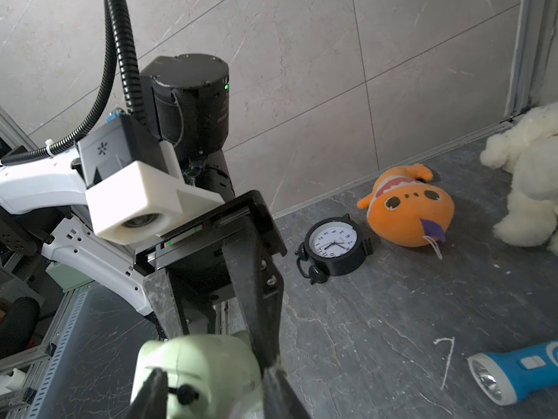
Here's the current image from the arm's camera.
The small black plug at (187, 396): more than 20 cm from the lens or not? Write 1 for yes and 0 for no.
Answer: 0
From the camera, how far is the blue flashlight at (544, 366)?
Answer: 35.2 cm
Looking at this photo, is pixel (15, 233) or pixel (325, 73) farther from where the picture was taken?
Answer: Pixel (325, 73)
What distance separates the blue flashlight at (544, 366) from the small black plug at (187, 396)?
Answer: 41.0 cm
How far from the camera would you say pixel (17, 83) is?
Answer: 48.1 cm
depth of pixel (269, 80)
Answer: 60.4 cm
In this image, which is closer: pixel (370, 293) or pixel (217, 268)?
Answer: Pixel (217, 268)
